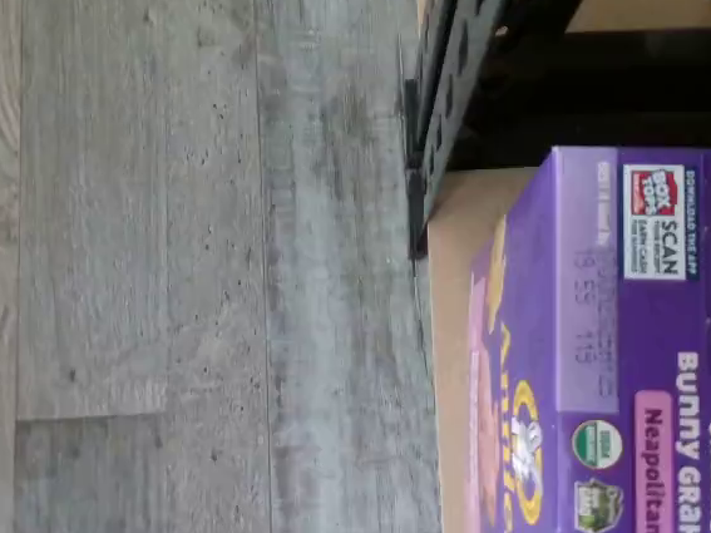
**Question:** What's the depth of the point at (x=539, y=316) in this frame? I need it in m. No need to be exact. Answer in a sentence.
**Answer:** The camera sees the point at (x=539, y=316) at a depth of 0.17 m.

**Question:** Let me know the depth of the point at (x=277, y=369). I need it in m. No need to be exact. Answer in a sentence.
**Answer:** The distance between the lens and the point at (x=277, y=369) is 0.43 m.

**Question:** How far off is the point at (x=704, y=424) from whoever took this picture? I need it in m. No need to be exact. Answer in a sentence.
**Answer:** The estimated depth of the point at (x=704, y=424) from the camera is 0.15 m.

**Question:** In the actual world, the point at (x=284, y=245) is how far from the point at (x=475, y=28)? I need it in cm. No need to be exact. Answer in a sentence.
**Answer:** Measured point to point, the point at (x=284, y=245) and the point at (x=475, y=28) are 27 cm apart.

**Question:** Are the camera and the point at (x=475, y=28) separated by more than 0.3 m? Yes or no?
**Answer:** No.

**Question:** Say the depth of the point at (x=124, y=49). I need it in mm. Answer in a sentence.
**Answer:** From the lens, the point at (x=124, y=49) is about 459 mm away.

